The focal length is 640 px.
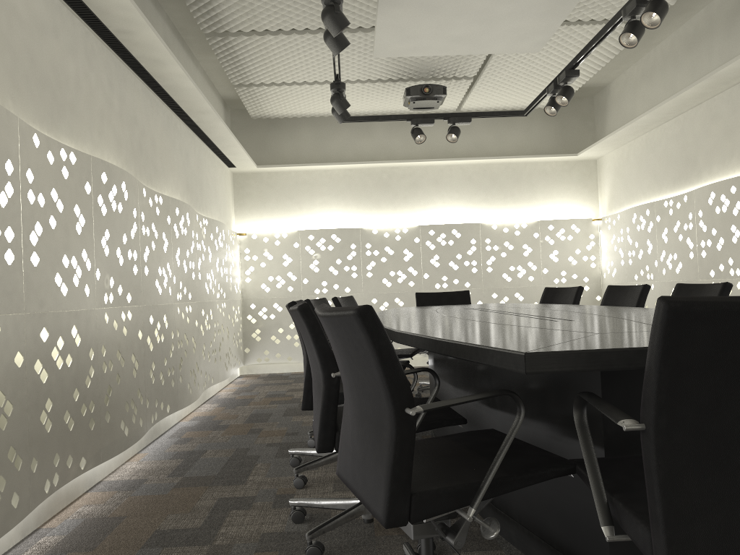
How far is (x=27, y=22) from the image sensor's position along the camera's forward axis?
92.0 inches

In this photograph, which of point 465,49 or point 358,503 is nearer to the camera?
point 358,503

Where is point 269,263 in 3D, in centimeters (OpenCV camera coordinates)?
(-99, -14, 629)

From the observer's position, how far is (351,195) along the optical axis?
6472 millimetres

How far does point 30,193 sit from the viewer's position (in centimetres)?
231

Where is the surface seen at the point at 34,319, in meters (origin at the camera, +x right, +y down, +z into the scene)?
(-1.13, 0.14, 2.16)

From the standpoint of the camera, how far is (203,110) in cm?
424

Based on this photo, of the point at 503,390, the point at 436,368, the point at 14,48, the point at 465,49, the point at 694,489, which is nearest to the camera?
the point at 694,489

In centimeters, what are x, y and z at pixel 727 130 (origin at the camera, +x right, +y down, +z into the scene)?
(240, -99, 430)

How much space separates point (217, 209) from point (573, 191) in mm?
3550

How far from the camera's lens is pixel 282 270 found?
20.6 feet

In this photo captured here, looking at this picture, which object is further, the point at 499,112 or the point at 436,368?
the point at 499,112

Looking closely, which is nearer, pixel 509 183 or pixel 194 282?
pixel 194 282

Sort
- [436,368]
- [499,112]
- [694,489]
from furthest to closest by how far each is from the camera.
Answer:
[499,112] > [436,368] > [694,489]

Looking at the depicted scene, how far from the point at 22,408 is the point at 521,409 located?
163 cm

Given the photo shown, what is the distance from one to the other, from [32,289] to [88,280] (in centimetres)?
46

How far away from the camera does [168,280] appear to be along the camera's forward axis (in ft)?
12.3

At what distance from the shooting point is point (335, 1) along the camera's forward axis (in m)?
2.73

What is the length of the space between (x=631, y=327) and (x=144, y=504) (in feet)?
6.18

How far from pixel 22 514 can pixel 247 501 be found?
2.51 ft

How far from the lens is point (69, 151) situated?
8.34 ft

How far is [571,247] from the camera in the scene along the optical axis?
638 cm

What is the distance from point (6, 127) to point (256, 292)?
4285 millimetres
